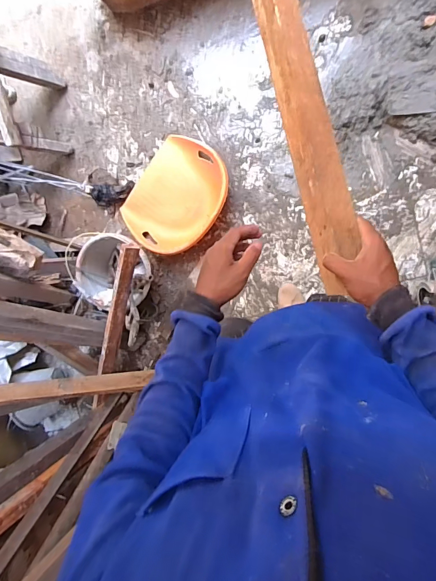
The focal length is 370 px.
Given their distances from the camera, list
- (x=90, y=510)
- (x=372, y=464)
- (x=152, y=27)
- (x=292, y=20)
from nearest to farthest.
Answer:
(x=372, y=464)
(x=90, y=510)
(x=292, y=20)
(x=152, y=27)

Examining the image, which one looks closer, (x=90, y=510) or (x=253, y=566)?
(x=253, y=566)

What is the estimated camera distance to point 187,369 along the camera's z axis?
46.8cm

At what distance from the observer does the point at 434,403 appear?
40.9cm

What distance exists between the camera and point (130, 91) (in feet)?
5.12

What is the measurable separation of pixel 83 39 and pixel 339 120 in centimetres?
115.8

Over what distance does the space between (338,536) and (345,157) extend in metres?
1.43

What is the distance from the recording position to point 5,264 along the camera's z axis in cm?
129.5

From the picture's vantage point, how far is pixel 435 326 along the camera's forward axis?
1.468 ft

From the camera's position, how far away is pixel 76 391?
1311 mm

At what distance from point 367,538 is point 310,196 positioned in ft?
1.44

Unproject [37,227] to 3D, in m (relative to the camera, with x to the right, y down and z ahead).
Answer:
(-0.776, -0.273, 1.585)

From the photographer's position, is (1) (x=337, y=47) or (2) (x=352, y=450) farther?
(1) (x=337, y=47)

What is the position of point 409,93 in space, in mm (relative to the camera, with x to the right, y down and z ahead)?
(683, -701, 1308)

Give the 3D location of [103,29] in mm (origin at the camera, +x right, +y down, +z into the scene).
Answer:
(-490, -1114, 1572)

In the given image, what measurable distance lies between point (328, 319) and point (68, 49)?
1723mm

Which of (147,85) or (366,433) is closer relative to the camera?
(366,433)

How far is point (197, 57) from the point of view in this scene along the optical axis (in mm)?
1503

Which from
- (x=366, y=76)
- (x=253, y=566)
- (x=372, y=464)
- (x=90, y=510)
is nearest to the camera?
(x=253, y=566)

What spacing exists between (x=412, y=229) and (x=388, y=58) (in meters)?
0.63

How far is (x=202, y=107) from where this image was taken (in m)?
1.50

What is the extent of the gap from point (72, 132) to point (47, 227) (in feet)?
1.45

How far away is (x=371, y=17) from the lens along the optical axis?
1.35m
